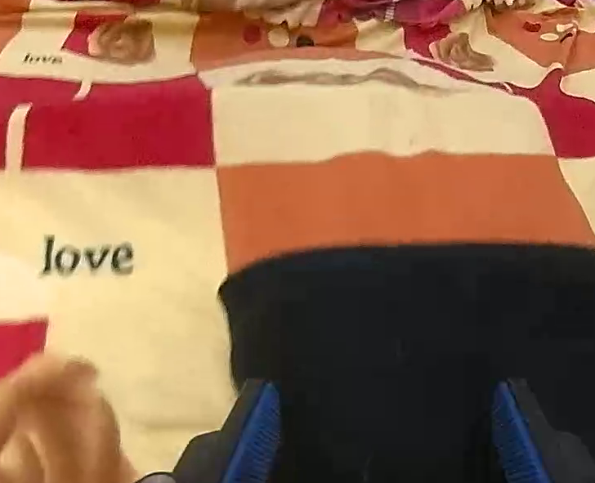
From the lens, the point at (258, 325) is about 6.7 inches away.
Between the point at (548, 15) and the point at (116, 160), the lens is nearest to the point at (116, 160).
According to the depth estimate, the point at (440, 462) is 5.1 inches from the camera.
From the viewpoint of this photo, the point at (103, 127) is 11.1 inches away.
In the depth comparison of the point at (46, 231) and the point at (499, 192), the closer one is the point at (46, 231).
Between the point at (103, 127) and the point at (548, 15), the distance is 35.2 inches.
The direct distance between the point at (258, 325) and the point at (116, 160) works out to 6.3 inches.
